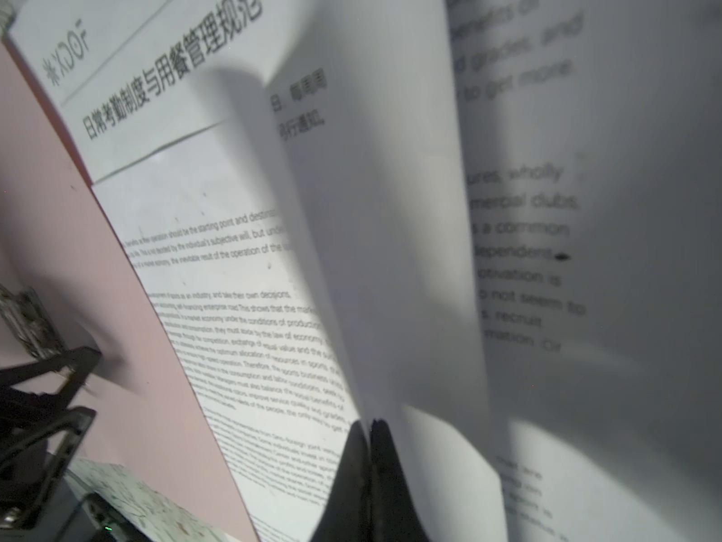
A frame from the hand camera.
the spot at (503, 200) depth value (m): 0.065
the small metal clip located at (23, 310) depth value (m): 0.281
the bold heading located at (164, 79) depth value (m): 0.101
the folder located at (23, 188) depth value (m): 0.182
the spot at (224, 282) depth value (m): 0.123
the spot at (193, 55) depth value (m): 0.091
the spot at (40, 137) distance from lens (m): 0.152
